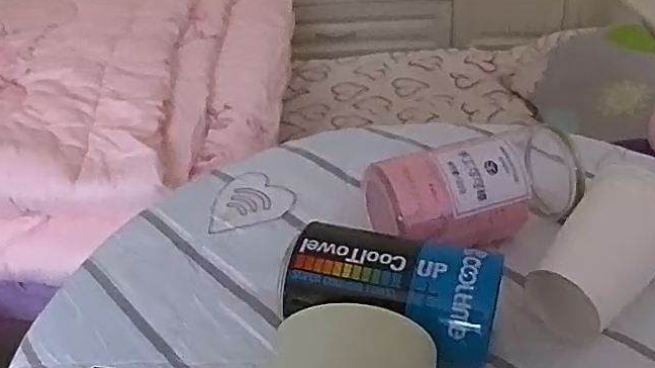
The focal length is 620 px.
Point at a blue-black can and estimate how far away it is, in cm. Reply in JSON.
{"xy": [448, 287], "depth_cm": 29.6}
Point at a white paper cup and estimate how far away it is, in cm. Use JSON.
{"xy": [628, 227], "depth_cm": 33.1}
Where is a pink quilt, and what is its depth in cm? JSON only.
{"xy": [43, 118], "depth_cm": 87.9}
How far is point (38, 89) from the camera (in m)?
0.963
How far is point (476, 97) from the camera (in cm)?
143.8
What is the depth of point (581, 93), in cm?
124.2
